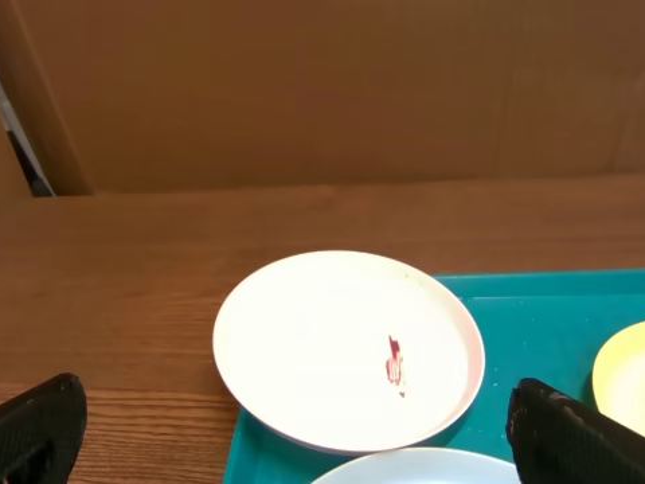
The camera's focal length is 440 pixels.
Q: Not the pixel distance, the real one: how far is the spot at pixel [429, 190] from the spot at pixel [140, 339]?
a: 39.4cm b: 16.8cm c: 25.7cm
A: a
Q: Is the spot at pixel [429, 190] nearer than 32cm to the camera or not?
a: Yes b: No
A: b
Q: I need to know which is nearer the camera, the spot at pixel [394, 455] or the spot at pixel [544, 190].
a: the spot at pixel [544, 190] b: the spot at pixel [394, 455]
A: b
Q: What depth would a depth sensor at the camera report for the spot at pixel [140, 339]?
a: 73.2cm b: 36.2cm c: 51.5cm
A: b
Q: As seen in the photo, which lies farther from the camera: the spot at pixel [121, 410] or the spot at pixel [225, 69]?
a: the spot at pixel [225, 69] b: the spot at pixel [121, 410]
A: a
